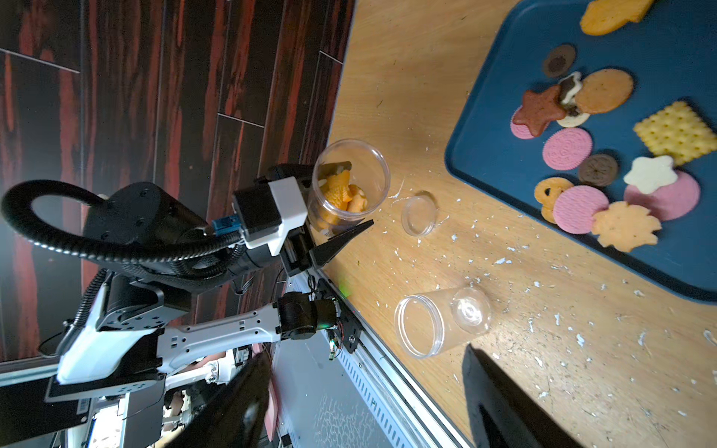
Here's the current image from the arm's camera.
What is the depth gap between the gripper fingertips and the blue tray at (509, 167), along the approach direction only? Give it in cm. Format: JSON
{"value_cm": 25.4}
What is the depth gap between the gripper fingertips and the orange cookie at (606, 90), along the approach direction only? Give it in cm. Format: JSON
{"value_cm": 21.1}
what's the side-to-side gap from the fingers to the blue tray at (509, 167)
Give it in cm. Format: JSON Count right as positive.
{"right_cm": 18.3}
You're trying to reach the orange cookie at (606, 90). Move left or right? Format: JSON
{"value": "right"}
